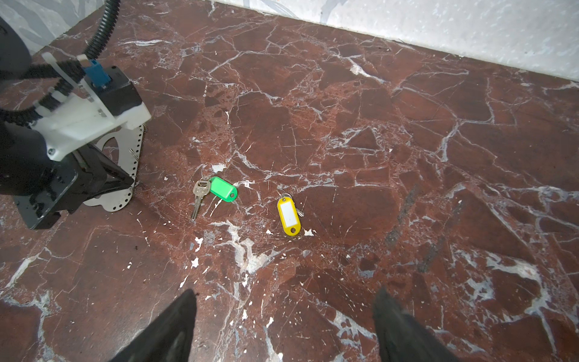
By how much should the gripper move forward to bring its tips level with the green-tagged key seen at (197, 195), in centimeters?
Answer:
18.4 cm.
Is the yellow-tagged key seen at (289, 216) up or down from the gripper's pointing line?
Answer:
Down.
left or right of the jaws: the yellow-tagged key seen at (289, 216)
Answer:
Right.
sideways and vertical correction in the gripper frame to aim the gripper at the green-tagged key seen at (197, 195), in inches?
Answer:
Left 4.5 in, down 2.2 in.
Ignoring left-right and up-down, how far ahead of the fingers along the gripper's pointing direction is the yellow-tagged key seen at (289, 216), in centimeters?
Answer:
15.3 cm.
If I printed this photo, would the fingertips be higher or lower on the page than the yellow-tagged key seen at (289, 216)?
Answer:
Lower.
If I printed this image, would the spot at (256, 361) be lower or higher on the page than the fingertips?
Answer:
Lower.
